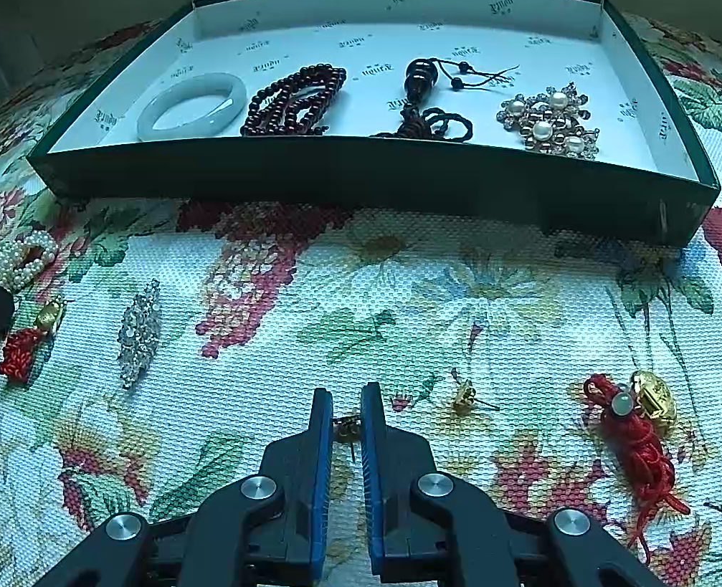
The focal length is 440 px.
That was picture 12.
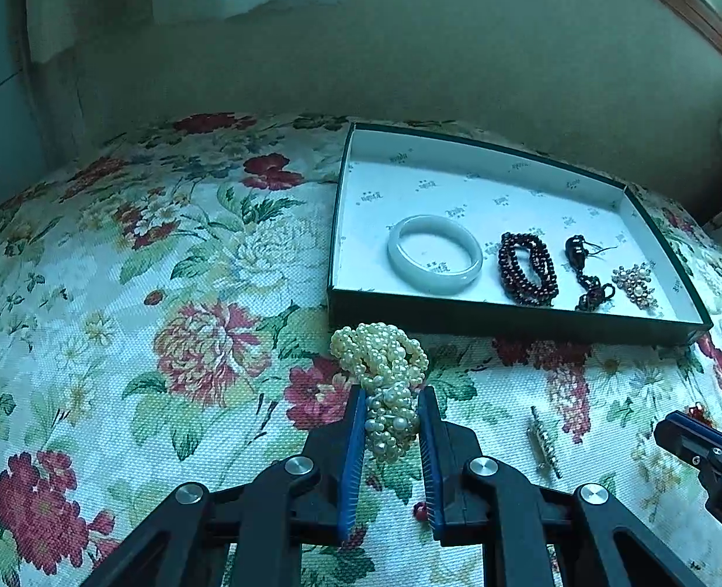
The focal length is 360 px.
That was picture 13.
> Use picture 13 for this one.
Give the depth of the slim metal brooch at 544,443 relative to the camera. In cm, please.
Depth: 16.3 cm.
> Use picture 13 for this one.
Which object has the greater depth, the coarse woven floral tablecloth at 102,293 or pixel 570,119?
Pixel 570,119 is further away.
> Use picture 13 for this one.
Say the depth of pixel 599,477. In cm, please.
Approximately 15.9 cm.
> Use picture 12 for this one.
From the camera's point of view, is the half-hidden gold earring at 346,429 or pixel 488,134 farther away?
The more distant is pixel 488,134.
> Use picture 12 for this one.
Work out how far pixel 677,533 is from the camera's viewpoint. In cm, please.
Its depth is about 9.2 cm.
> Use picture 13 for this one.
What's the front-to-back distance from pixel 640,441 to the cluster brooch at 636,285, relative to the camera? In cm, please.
Looks like 8.3 cm.
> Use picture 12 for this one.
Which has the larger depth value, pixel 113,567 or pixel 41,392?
It's pixel 41,392.
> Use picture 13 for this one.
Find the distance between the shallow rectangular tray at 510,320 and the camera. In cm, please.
20.0 cm.
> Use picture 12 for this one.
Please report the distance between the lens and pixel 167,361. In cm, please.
Close to 14.7 cm.
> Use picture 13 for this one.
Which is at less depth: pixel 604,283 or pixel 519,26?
It's pixel 604,283.
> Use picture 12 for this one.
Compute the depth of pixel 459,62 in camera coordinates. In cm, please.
About 23.5 cm from the camera.
